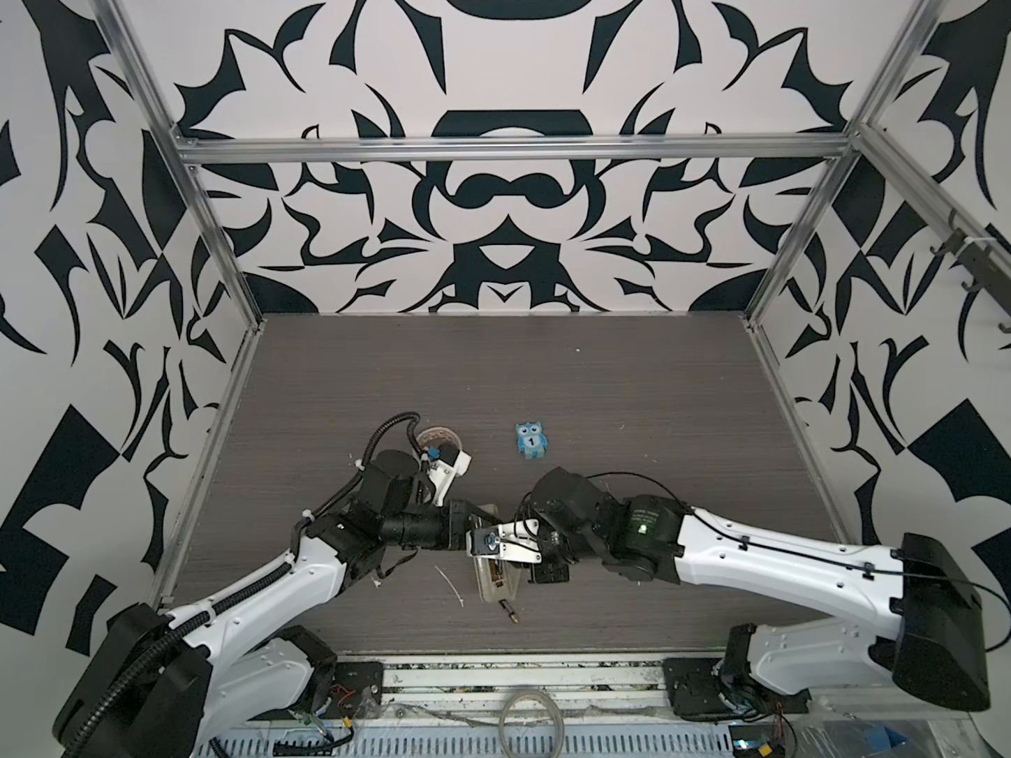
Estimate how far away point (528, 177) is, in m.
1.003
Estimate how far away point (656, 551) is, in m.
0.527
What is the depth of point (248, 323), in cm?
125.4
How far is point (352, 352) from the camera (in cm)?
120.6
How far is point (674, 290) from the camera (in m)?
1.227
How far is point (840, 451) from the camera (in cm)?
98.5
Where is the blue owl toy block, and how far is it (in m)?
(530, 437), 1.004 m
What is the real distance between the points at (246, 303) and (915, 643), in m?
1.238
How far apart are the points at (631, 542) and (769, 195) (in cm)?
82.6
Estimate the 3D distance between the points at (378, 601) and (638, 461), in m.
0.530
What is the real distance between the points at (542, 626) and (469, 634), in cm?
11.3
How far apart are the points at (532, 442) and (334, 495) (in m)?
0.438
